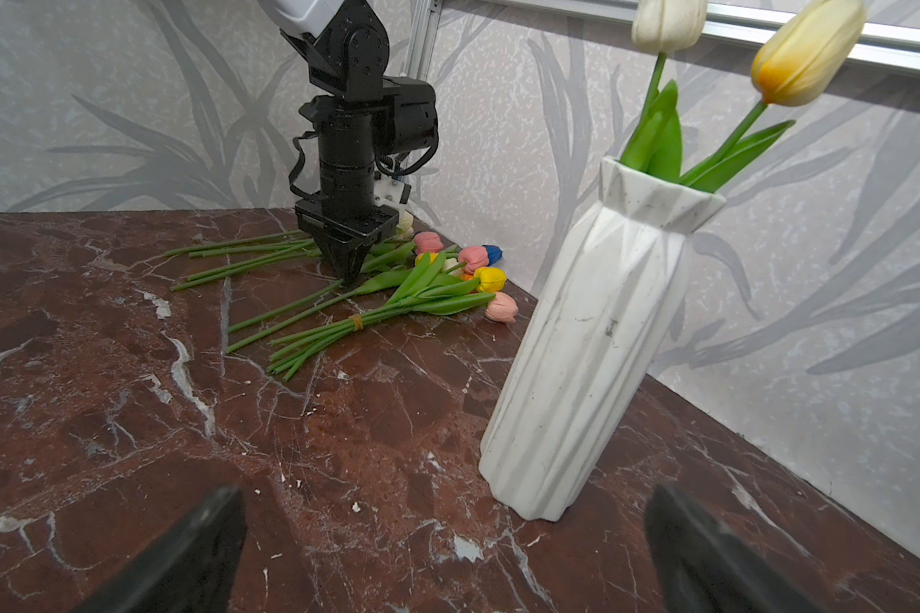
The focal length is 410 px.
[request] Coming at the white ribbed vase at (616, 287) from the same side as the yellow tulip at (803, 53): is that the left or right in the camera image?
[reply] Right
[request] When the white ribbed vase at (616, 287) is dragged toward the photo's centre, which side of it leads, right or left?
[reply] Left
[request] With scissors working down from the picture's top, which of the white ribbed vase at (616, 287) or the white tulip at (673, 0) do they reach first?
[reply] The white tulip
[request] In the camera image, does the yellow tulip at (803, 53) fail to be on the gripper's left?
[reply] Yes
